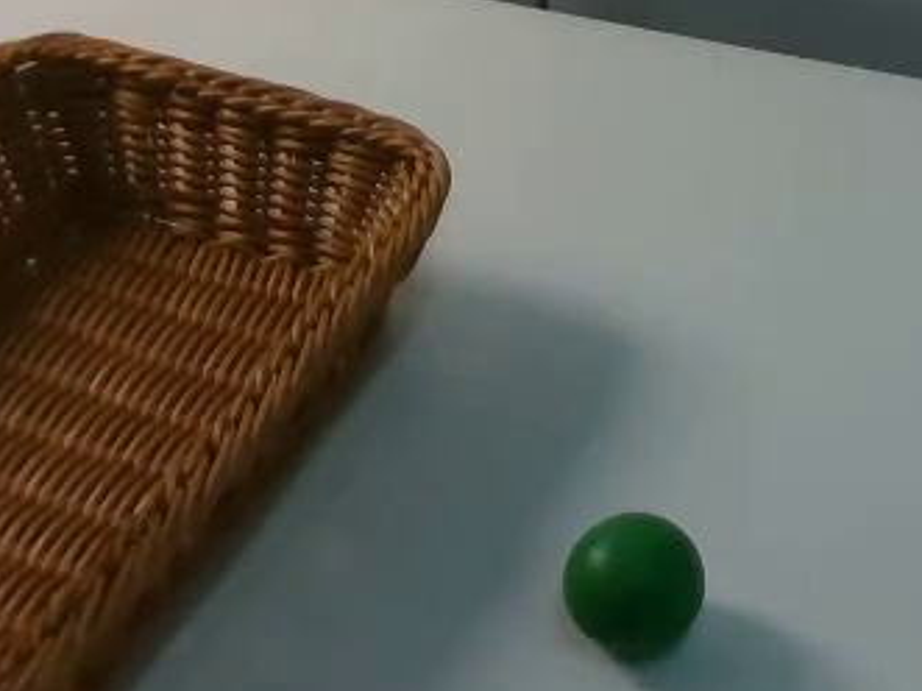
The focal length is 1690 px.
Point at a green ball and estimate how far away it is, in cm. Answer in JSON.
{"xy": [633, 572], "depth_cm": 51.6}
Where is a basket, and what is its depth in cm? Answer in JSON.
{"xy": [59, 313], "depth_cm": 63.3}
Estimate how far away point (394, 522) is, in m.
0.575
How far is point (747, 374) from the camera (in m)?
0.638
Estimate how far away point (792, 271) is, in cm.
68.6
